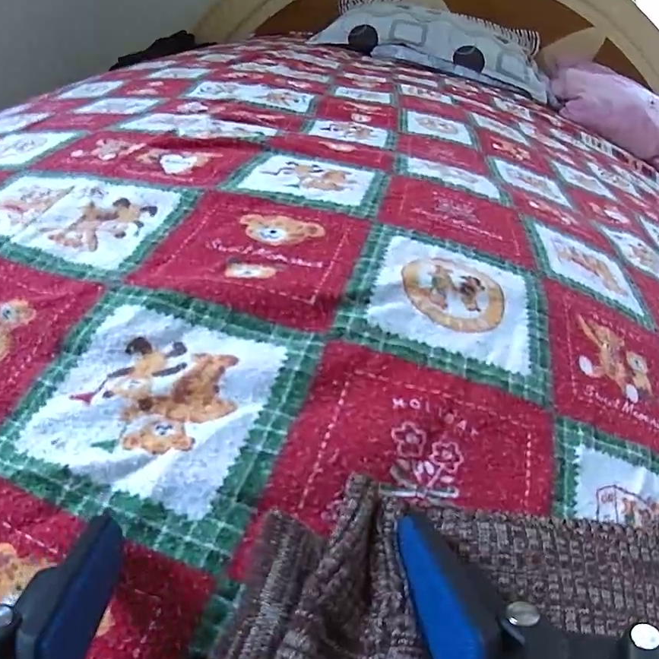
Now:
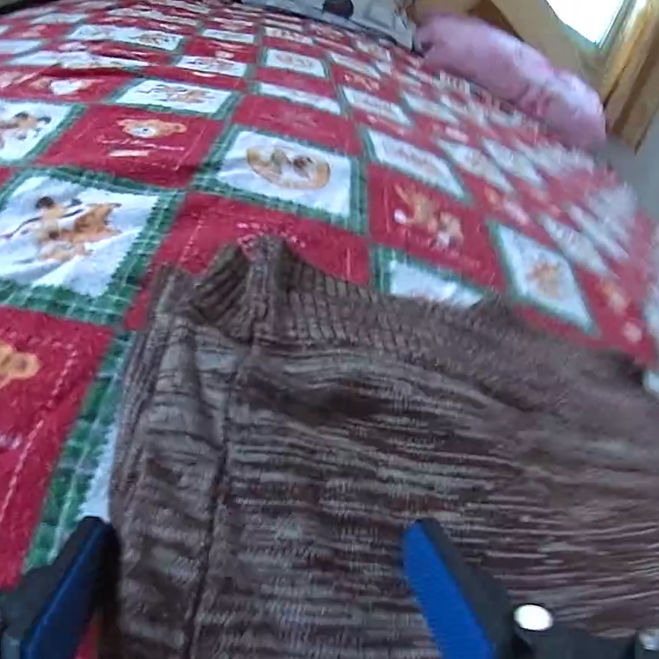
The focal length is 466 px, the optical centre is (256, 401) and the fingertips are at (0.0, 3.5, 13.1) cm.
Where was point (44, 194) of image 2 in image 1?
[138, 334]
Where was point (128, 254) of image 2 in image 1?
[243, 452]
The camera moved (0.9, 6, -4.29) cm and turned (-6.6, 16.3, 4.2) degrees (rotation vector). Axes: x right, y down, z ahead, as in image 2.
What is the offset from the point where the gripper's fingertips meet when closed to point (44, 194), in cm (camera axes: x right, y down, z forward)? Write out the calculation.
In image 1: (138, 334)
Lens distortion: too large to triangulate
Depth ~ 19.0 cm
Right of the camera ~ -10.1 cm
Down from the camera ~ -9.9 cm
Offset = (right, down, depth) - fingertips = (-10.1, -9.9, 19.0) - (0.0, 3.5, 13.1) = (-10.1, -13.4, 5.9) cm
Would the fingertips close on that exact spot? no
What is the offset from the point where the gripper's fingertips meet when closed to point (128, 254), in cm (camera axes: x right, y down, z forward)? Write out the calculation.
In image 1: (243, 452)
Lens distortion: small
Corrected for the turn = (243, 452) rotated by (6.6, -16.3, -4.2) degrees = (108, 405)
Shift in y = 405 - 254 = 151 px
Pixels from centre = 405 - 401 = 4 px
Depth = (focal length * move down - pixels from centre * move ahead) / shift = (466 * 6 - 4 * (-4.29)) / 151 = (2796 - (-17.16)) / 151 = 2813.16 / 151 = 18.6 cm
Right of the camera ~ -5.4 cm
Down from the camera ~ -6.3 cm
Offset = (right, down, depth) - fingertips = (-5.4, -6.3, 18.6) - (0.0, 3.5, 13.1) = (-5.4, -9.8, 5.5) cm
Would the fingertips close on that exact spot? no
